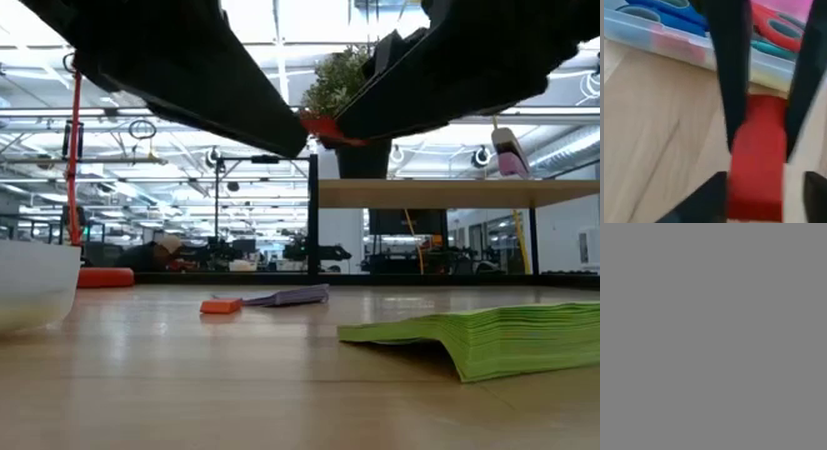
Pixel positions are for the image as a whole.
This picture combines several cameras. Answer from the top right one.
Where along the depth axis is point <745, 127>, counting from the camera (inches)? Approximately 4.6 in.
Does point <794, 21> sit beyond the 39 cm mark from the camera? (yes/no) No.
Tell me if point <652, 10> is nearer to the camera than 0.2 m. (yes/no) No.
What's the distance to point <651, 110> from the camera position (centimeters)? Approximately 23.9 cm.
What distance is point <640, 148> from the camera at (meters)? Approximately 0.217 m.
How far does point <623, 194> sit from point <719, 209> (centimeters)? Approximately 13.3 cm.
